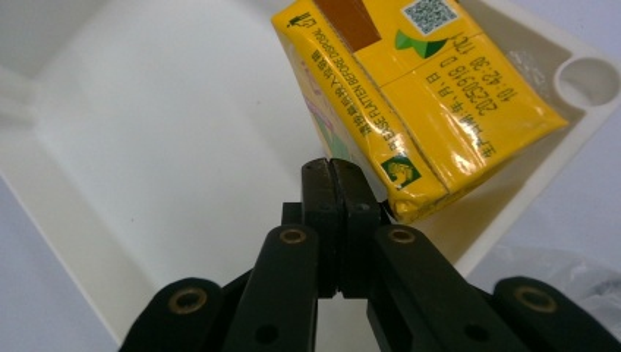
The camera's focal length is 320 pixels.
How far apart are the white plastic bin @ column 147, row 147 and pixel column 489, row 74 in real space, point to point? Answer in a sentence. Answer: A string stretched from the white plastic bin @ column 147, row 147 to pixel column 489, row 74 would measure 199 millimeters.
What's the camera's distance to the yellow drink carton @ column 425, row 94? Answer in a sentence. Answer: From the viewpoint of this photo, the yellow drink carton @ column 425, row 94 is 97 millimeters away.
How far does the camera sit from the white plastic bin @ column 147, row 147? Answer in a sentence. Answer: Seen from the camera, the white plastic bin @ column 147, row 147 lies at a depth of 210 millimeters.
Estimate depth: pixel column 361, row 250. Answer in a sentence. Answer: Pixel column 361, row 250 sits 79 millimeters from the camera.
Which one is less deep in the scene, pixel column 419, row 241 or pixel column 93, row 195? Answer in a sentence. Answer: Of pixel column 419, row 241 and pixel column 93, row 195, the one in front from the camera's view is pixel column 419, row 241.
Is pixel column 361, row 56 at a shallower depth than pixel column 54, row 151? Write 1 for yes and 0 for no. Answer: 1
